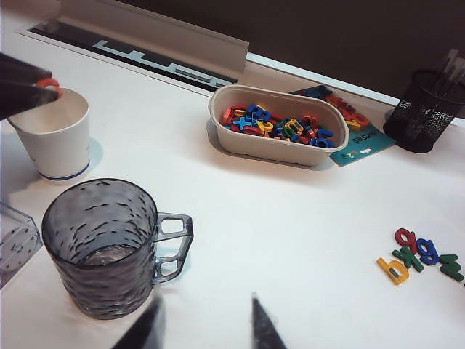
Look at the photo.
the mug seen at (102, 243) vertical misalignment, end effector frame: 136 millimetres down
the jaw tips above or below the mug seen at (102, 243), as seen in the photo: below
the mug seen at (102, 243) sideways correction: 120 millimetres left
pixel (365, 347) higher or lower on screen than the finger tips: lower
